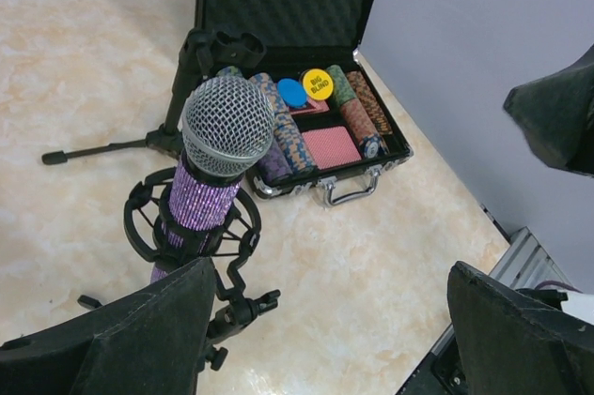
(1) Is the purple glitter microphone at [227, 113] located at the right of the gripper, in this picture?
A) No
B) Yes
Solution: A
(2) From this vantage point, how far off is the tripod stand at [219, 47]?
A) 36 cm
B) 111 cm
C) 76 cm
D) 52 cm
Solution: A
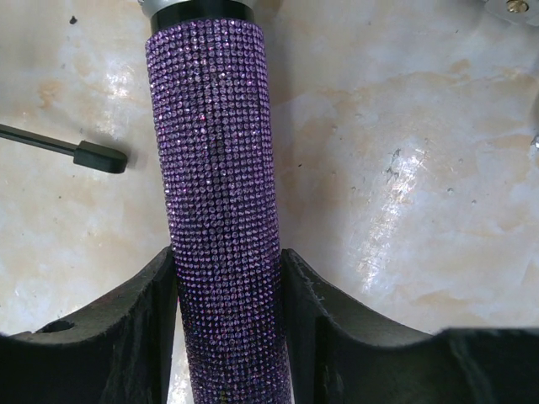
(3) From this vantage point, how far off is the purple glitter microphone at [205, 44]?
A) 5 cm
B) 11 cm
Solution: B
